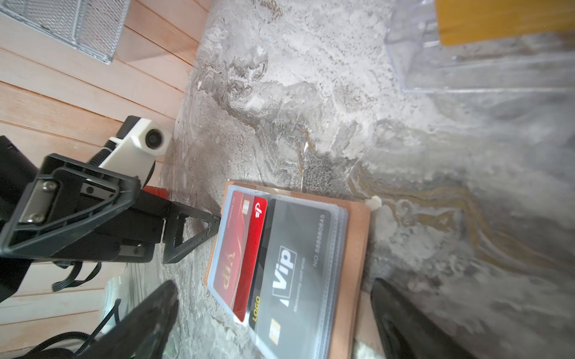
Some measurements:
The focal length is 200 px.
**Question:** Which has less clearance from the photo's bottom edge, the black Vip credit card located at (x=288, y=283) or the red card located at (x=260, y=202)?
**Answer:** the black Vip credit card

**Question:** Looking from the bottom of the picture upward, is the red card located at (x=260, y=202) seen later than the black Vip credit card located at (x=288, y=283)?
**Answer:** yes

